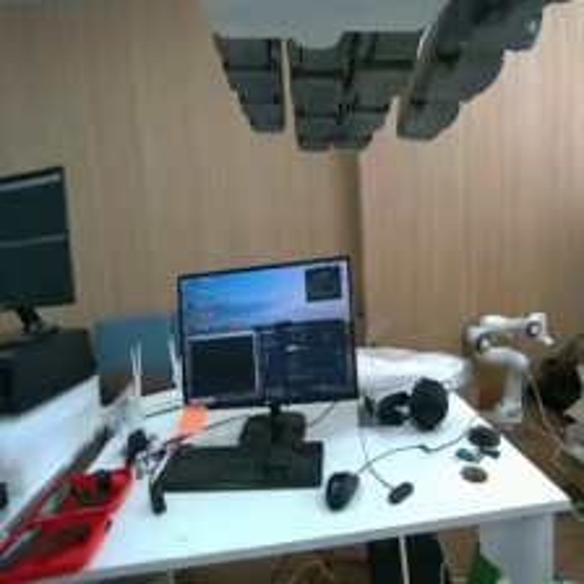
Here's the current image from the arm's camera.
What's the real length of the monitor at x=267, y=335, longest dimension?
53.8 centimetres

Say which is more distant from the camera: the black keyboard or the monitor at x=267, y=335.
the monitor

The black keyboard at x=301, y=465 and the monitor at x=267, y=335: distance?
31.2 centimetres

